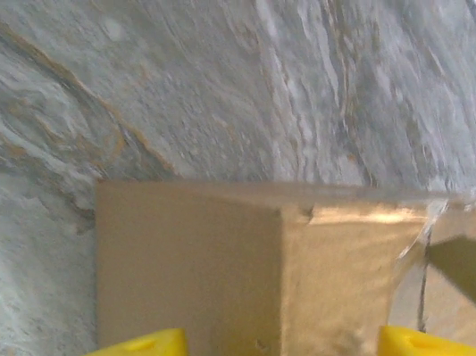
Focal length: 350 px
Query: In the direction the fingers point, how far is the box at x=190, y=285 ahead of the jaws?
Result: 16 mm
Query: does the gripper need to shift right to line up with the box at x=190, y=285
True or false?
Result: False
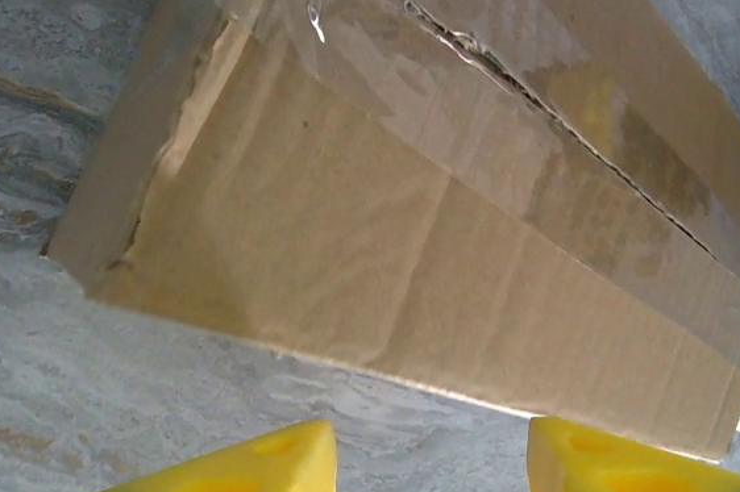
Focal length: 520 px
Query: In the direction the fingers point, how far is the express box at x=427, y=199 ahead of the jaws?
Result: 29 mm
